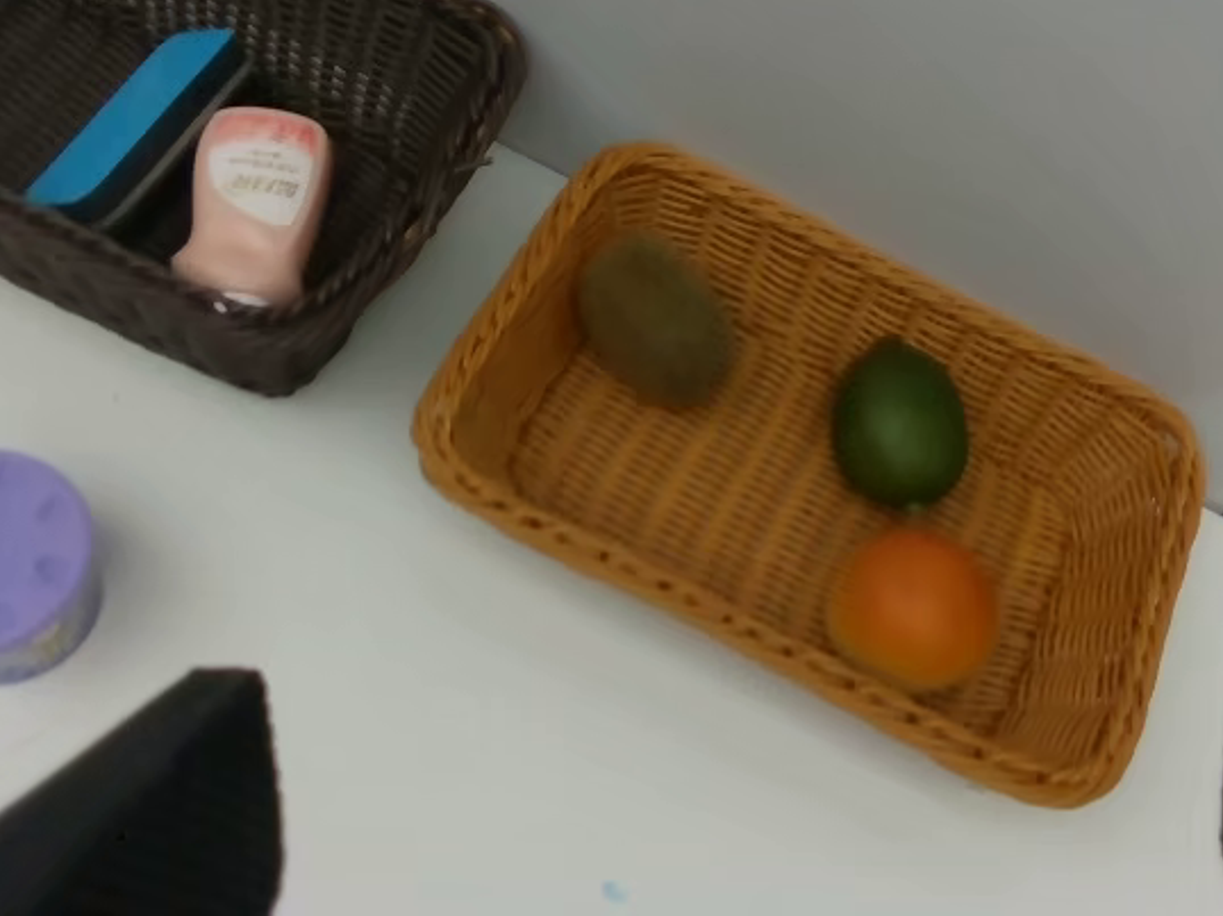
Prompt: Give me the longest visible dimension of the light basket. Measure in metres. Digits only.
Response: 0.299

